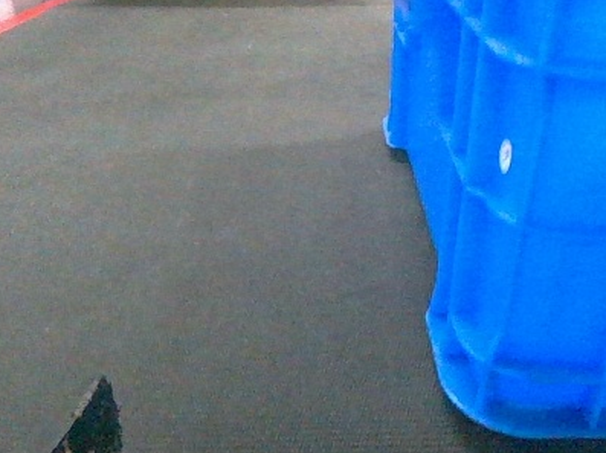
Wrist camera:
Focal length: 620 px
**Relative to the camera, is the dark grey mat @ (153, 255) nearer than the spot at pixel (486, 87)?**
No.

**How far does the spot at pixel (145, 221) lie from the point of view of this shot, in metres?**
0.386 metres, roughly.

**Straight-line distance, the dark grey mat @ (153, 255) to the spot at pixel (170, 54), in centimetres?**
About 47.1 centimetres, straight-line.

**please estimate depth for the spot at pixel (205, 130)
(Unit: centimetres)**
It's roughly 52.6 centimetres from the lens.

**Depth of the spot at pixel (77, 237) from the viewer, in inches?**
Its depth is about 14.6 inches.

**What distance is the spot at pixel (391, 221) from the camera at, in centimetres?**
Maybe 37.8 centimetres.

